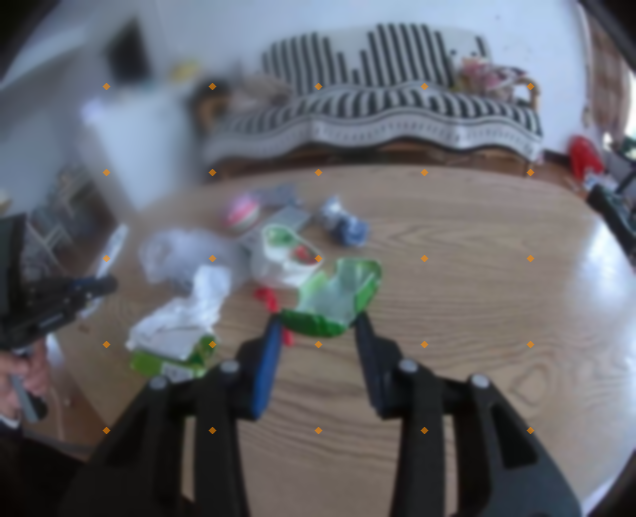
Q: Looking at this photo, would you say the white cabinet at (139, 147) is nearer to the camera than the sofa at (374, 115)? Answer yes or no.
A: No.
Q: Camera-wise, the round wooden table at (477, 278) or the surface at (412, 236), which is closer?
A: The round wooden table at (477, 278).
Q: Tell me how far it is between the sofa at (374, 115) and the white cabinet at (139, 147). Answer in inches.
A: 51.5 inches.
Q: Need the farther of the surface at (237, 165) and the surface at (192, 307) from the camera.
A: The surface at (237, 165).
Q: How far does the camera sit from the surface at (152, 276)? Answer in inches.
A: 10.2 inches.
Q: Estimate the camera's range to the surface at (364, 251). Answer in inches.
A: 10.9 inches.
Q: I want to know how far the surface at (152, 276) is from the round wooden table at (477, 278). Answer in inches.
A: 15.0 inches.
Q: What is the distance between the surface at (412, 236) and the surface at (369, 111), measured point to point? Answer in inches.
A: 30.9 inches.
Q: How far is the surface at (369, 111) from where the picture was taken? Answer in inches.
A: 32.3 inches.
